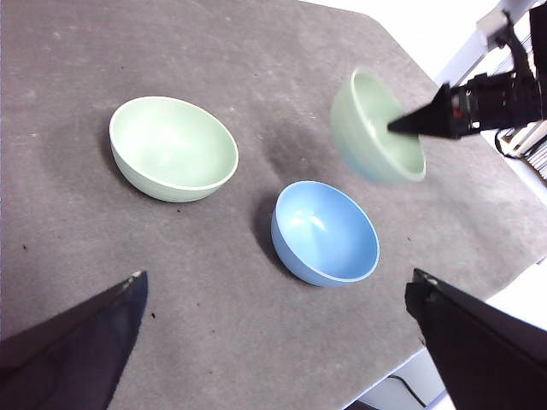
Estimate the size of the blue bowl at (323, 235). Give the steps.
True size ≈ 13.3 cm
Edge pixels: (280, 194), (363, 277)
Size in pixels = √((363 − 280)² + (277 − 194)²) = 117 px
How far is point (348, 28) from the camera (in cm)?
102.3
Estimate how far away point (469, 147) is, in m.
0.915
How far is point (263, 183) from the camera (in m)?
0.528
